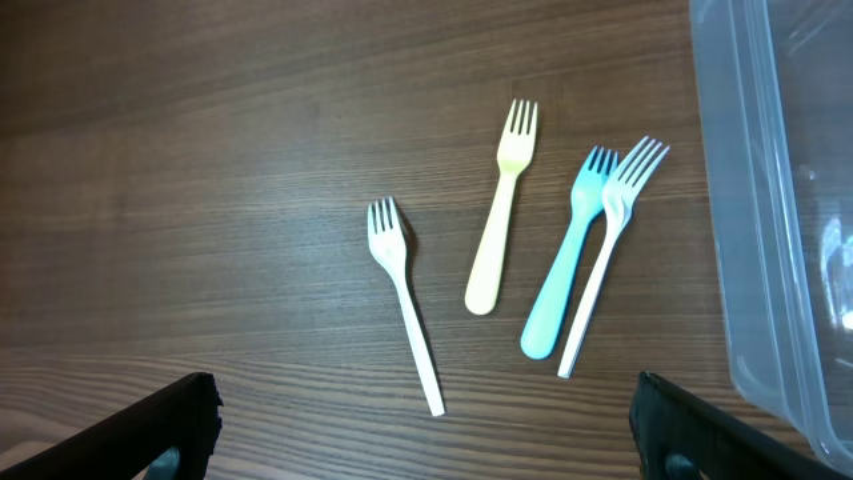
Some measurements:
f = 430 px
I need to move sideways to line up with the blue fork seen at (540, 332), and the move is 8 cm right.
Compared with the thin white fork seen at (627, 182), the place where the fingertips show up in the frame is lower.
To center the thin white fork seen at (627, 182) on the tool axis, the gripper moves 14 cm right and 2 cm down.
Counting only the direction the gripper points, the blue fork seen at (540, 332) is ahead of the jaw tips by 17 cm.
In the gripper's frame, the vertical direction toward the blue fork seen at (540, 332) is down.
